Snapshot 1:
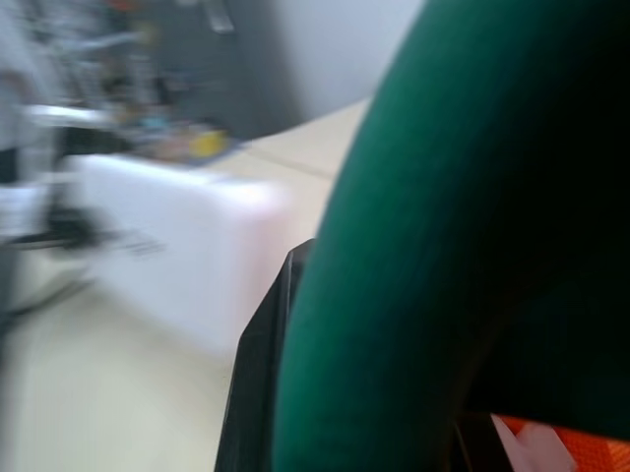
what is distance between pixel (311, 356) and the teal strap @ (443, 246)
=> 23 millimetres
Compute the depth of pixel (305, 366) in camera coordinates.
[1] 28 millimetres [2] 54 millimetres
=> 2
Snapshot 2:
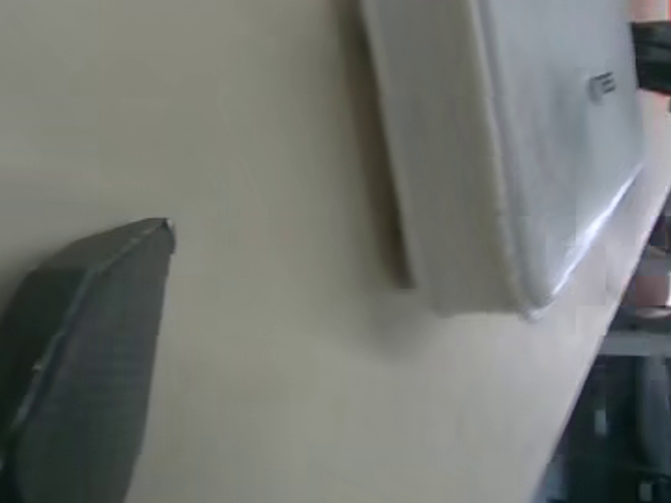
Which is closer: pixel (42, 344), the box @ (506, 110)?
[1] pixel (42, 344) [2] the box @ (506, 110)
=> 1
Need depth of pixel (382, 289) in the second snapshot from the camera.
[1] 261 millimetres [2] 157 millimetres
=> 2
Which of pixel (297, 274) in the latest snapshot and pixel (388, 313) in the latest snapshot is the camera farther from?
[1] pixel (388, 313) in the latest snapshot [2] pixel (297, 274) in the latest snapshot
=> 1
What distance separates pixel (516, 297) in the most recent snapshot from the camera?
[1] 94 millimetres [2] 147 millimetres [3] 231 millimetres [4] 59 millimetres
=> 2
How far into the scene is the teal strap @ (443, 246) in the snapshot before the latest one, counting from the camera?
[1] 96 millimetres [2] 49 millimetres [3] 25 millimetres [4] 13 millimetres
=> 2
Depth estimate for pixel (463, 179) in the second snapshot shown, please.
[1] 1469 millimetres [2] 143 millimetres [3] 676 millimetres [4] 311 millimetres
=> 2
